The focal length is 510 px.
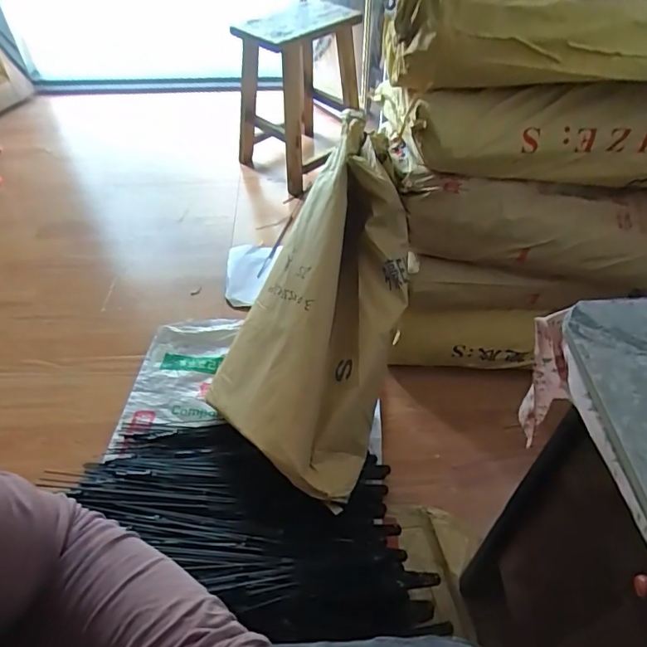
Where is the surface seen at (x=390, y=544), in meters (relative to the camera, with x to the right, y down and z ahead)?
(0.124, 0.412, 0.958)

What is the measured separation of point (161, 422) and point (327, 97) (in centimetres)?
184.8

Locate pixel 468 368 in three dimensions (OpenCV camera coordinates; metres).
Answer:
(0.382, 0.119, 1.355)

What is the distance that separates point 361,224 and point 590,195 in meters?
0.52

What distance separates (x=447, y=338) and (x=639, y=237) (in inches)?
19.10

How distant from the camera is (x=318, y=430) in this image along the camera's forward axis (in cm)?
102.2

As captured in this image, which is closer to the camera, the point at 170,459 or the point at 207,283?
the point at 170,459

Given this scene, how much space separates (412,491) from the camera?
113.2 cm

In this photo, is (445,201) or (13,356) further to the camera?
(13,356)

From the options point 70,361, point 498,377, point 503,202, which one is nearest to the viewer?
point 503,202

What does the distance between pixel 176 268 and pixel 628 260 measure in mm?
1333

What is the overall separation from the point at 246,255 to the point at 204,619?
5.286ft

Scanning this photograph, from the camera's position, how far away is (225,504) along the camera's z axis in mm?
1011

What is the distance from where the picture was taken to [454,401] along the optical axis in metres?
1.33

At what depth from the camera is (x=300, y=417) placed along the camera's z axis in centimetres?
99.4

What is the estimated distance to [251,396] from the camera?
3.381ft

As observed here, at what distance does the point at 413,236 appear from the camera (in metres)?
1.16

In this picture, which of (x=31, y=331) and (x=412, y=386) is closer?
(x=412, y=386)

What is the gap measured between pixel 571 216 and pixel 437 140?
36.4 centimetres

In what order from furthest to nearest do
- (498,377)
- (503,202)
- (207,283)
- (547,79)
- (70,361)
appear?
(207,283) > (70,361) > (498,377) > (503,202) > (547,79)

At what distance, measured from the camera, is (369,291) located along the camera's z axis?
3.749 ft

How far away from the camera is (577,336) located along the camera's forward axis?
0.41m

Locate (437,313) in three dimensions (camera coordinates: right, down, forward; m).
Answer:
(0.288, -0.024, 1.297)
